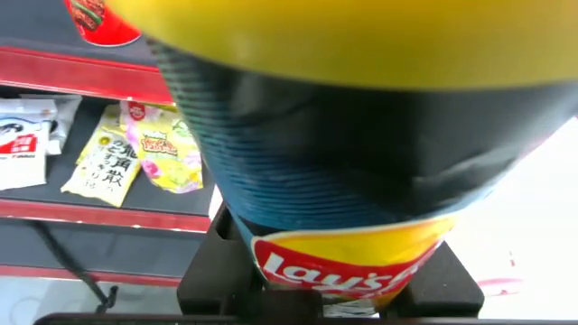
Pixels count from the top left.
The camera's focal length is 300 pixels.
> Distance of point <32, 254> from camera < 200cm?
Yes
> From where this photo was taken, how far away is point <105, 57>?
Approximately 31.3cm
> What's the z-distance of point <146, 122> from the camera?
Approximately 57.7cm
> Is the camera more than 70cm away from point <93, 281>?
Yes
